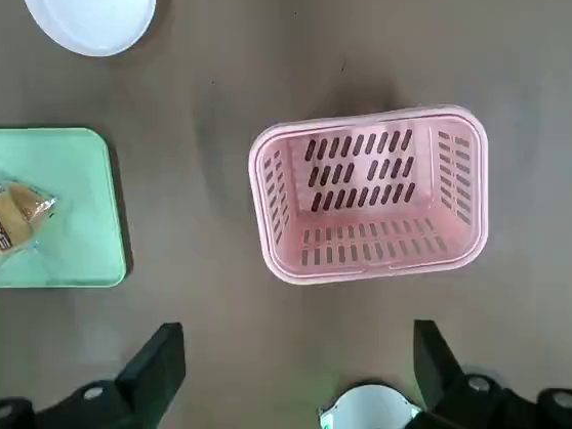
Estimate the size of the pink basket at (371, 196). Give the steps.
Actual size ≈ 27.1 cm
Edge pixels: (256, 207), (486, 183)
Apparent size = sqrt((486 - 256)^2 + (207 - 183)^2) = 231 px
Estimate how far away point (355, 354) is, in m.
0.698
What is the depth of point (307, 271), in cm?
49.4
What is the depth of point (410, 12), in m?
0.551
